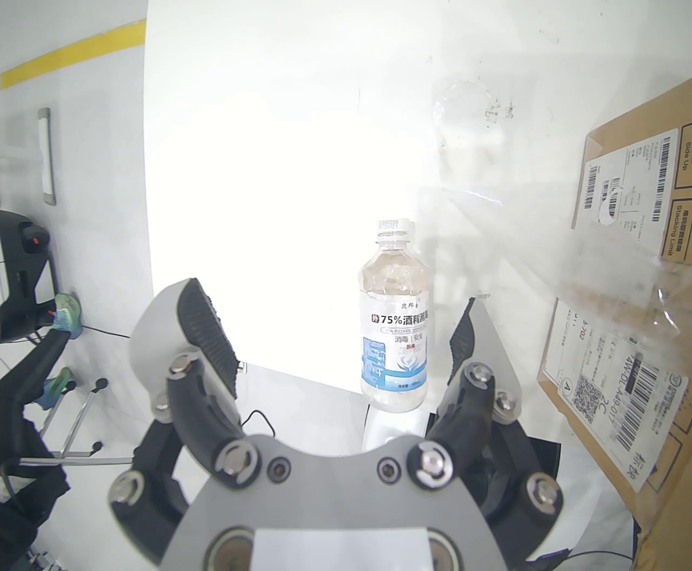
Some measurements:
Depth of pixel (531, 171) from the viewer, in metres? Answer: Seen from the camera, pixel (531, 171) lies at a depth of 0.218 m.
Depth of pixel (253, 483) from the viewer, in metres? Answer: Seen from the camera, pixel (253, 483) lies at a depth of 0.056 m.
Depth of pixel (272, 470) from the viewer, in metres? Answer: Seen from the camera, pixel (272, 470) lies at a depth of 0.058 m.
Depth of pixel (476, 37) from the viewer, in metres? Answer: Seen from the camera, pixel (476, 37) lies at a depth of 0.206 m.
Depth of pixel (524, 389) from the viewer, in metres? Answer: Seen from the camera, pixel (524, 389) lies at a depth of 0.262 m.
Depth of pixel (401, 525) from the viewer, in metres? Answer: Seen from the camera, pixel (401, 525) lies at a depth of 0.052 m.
